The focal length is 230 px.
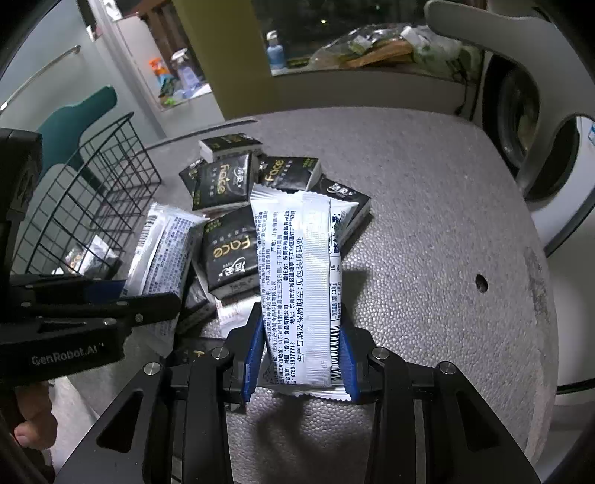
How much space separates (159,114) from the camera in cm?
80.4

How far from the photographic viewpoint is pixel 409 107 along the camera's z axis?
651mm

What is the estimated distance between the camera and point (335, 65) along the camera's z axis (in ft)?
2.032

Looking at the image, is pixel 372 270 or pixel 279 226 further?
pixel 372 270

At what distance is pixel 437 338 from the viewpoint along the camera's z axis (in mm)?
125

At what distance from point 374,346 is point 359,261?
0.088 m

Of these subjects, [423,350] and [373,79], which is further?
[373,79]

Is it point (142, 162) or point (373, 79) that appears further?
point (373, 79)

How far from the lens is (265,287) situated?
0.339 feet

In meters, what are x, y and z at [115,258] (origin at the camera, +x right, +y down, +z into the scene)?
(-0.218, 0.010, 0.212)

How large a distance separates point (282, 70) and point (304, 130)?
0.680m

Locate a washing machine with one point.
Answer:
(521,130)

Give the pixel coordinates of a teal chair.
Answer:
(86, 112)

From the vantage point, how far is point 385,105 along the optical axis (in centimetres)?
67.6

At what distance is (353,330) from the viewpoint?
0.093 m

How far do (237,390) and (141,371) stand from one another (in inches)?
1.45

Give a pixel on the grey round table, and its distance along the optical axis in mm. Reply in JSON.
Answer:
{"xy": [428, 223], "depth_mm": 168}

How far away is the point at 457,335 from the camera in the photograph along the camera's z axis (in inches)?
4.78

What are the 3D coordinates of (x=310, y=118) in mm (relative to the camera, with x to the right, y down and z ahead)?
(18, -180, 278)

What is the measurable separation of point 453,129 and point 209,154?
313mm
